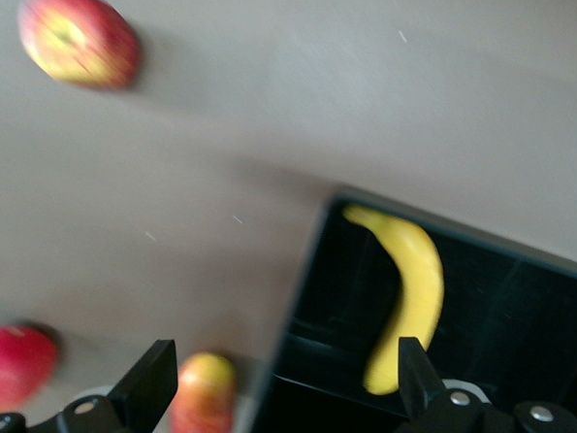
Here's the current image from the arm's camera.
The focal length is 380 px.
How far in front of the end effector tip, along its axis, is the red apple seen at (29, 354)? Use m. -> 0.187 meters
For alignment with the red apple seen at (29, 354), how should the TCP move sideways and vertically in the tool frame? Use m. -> 0.264 meters left and 0.100 meters down
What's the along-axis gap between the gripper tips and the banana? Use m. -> 0.166 meters
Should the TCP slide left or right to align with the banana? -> right
